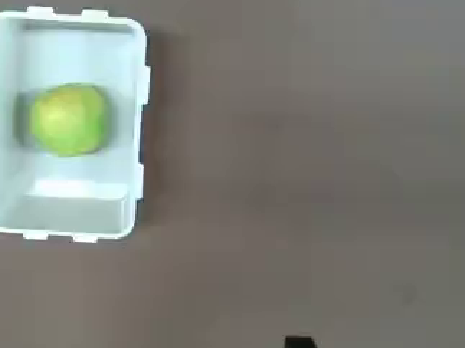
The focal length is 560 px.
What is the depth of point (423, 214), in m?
0.68
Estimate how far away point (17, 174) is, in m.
0.64
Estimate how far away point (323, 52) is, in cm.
63.1
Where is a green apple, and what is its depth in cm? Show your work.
Location: (68, 117)
Edges: (29, 120), (108, 120)
Size in pixels = 108 - 29 = 79 px
Actual size ≈ 7.9 cm
Depth = focal length × actual size / size in pixels = 560 × 7.9 / 79 = 56.0 cm
